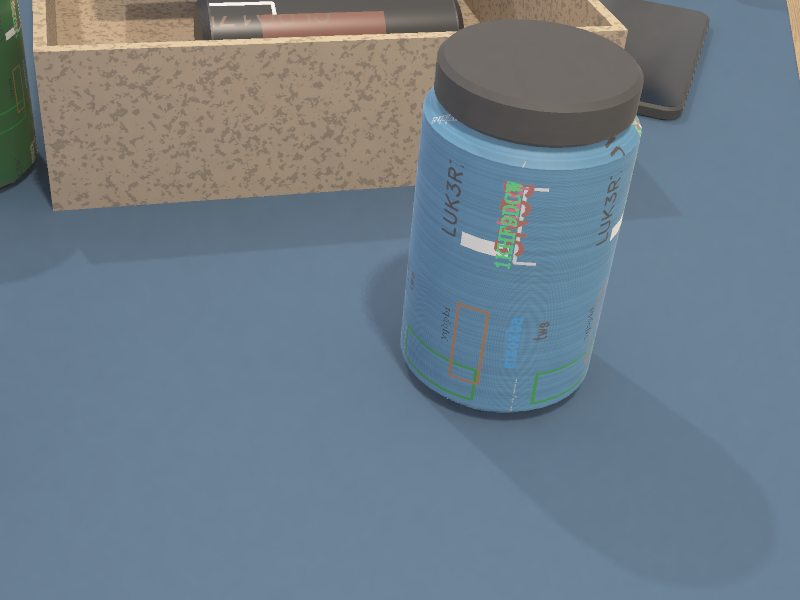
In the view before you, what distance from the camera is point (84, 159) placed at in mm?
487

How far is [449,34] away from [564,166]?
0.171 meters

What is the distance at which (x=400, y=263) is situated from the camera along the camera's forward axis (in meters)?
0.486

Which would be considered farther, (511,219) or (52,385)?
(52,385)

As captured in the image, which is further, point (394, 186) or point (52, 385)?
point (394, 186)

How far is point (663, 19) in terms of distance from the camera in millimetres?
707

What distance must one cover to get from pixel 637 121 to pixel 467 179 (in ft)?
0.207

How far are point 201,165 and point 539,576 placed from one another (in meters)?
0.247

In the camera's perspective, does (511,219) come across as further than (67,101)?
No

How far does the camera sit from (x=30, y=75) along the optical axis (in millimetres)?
600

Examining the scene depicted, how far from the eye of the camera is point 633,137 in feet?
1.195

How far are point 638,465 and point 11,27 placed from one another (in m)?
0.312

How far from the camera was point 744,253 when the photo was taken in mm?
513

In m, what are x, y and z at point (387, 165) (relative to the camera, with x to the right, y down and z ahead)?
(-0.006, -0.063, 0.528)

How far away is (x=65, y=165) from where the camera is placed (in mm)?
487

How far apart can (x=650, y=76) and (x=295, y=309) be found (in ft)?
0.950

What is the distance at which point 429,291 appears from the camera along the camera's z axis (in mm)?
392

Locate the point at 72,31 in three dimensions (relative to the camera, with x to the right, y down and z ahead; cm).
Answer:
(-18.5, -15.2, 64.0)

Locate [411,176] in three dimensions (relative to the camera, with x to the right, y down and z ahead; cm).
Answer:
(0.5, -5.8, 53.5)

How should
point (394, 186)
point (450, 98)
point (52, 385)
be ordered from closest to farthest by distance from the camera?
1. point (450, 98)
2. point (52, 385)
3. point (394, 186)

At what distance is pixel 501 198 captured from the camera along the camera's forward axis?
13.97 inches

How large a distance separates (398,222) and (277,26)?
0.408ft

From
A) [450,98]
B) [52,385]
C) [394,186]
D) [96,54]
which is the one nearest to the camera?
[450,98]
